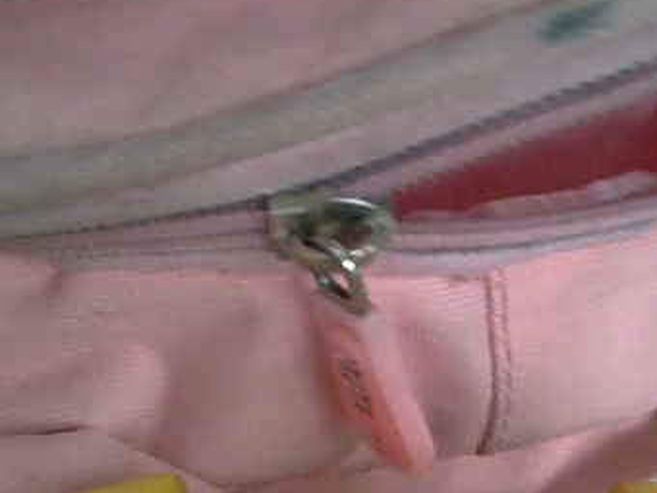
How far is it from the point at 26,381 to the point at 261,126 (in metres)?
0.048

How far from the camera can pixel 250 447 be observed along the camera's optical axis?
0.105 metres

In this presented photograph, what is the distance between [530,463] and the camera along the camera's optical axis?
115mm

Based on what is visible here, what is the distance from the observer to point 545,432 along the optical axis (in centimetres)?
11.3

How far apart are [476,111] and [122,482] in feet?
0.197

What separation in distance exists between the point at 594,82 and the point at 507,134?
0.011 metres

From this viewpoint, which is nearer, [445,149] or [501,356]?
[445,149]

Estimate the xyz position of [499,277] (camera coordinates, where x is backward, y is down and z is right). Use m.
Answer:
(-0.106, 0.004, 0.024)

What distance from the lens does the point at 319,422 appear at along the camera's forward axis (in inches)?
4.14

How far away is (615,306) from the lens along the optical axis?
0.375ft

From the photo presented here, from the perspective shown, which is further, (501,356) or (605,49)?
(501,356)

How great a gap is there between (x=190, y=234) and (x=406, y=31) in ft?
0.114

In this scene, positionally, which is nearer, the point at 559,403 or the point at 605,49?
the point at 605,49

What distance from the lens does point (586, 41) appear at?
71mm

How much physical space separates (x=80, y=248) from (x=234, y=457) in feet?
0.114

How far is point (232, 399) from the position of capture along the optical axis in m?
0.103

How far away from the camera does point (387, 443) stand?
0.100m

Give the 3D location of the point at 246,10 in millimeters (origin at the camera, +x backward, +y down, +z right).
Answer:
(-88, -27, -9)

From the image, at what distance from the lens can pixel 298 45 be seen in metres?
0.085

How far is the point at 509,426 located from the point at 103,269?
0.061 metres

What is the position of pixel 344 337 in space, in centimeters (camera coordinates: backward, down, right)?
(-9.2, 1.1, 0.2)
